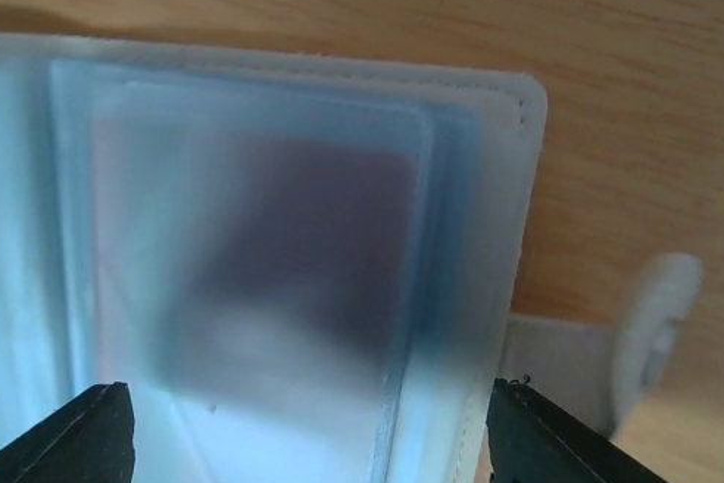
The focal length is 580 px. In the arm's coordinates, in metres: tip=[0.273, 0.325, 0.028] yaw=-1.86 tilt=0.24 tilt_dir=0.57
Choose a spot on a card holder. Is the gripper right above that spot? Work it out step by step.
Card holder: at (270, 240)
Going straight down, the gripper lands at: (320, 381)
Offset right in the picture ≈ -0.009 m
Offset up in the picture ≈ 0.027 m
Picture right, in the arm's axes = (cos(yaw), sin(yaw)) = (cos(-1.86), sin(-1.86)) = (-0.285, -0.958)
Picture up, in the arm's axes = (-sin(yaw), cos(yaw)) = (0.958, -0.285)
Move = offset right × picture right + offset up × picture up = -0.009 × (-0.285, -0.958) + 0.027 × (0.958, -0.285) = (0.028, 0.001) m
New position = tip + move = (0.273, 0.325) + (0.028, 0.001) = (0.301, 0.326) m
Distance to move = √(0.028² + 0.001²) = 0.028 m
Lined up (within 0.02 m)? 0.028 ≥ 0.02, so no
